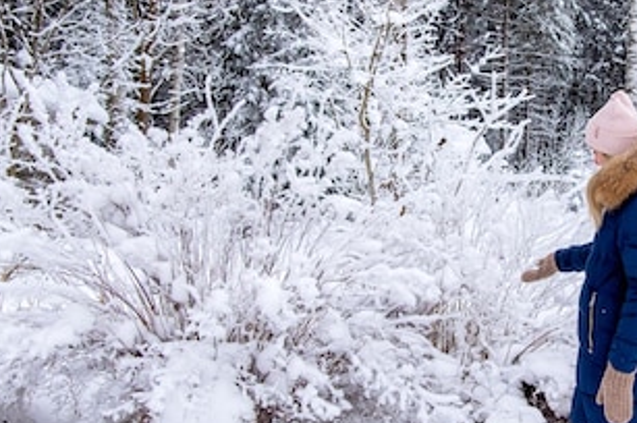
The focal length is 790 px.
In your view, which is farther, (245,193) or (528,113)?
(528,113)

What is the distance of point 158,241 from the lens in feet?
9.93

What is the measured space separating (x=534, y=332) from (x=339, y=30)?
2.90m

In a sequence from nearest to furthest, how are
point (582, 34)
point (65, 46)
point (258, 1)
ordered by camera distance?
point (65, 46), point (258, 1), point (582, 34)

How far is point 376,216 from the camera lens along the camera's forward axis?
311 centimetres

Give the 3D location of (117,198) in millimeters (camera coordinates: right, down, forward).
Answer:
(-728, -49, 3085)

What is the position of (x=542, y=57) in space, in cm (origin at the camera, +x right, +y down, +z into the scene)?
(693, -481, 2377)

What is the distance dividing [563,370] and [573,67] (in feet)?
90.0

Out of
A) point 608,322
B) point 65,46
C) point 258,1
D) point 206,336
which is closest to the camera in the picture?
point 608,322

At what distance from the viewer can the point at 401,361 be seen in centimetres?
307

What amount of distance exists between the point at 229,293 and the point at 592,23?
31.2 metres

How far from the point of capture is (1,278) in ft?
11.0

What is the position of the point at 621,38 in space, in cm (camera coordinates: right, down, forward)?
(1188, -685, 2969)

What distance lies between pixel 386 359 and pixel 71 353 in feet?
3.86

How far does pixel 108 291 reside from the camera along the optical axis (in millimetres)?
3035

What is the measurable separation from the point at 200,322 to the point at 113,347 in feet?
1.27

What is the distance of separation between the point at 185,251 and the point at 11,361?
0.69m

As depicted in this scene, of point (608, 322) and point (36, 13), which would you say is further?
point (36, 13)

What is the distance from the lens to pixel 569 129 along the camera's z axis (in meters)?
28.0

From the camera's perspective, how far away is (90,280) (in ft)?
10.0

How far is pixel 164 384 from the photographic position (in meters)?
2.68

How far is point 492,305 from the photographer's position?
10.4 feet

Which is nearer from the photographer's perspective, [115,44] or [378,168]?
[378,168]
